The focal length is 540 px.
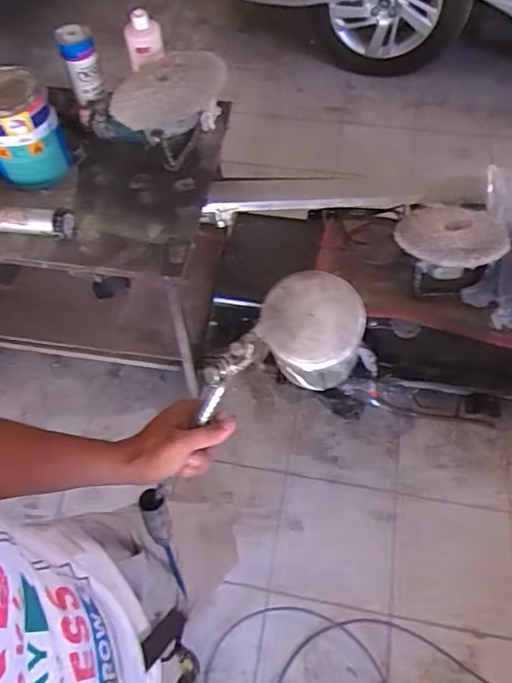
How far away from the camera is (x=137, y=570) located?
0.635 meters

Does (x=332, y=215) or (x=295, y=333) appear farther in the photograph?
(x=332, y=215)

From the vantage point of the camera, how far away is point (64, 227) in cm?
119.0

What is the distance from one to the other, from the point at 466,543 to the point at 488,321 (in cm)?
61.0

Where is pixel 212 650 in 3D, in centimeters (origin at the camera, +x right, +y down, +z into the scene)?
(-10.9, 77.2, 136.9)

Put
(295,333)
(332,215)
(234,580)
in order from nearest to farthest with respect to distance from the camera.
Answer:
(295,333) → (234,580) → (332,215)

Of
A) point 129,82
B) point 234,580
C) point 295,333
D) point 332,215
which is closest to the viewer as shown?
point 295,333

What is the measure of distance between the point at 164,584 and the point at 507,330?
964 mm

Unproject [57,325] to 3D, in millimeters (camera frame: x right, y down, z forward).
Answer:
(-623, -52, 1689)

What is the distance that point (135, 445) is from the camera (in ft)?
1.773

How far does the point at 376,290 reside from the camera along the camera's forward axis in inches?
55.08

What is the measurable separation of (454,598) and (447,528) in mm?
170

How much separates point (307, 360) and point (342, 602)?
1.190 metres

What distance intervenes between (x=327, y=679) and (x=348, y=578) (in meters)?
0.232

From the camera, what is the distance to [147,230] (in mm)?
1227

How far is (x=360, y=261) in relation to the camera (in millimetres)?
1412

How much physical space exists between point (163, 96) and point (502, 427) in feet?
4.256

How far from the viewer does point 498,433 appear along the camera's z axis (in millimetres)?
1604

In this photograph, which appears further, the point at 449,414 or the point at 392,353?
the point at 449,414

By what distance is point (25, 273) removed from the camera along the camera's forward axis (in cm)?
178.8

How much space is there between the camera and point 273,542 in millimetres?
1474

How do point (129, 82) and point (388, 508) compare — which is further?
point (388, 508)

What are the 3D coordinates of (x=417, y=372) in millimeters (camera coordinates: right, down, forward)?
(455, 86, 1528)
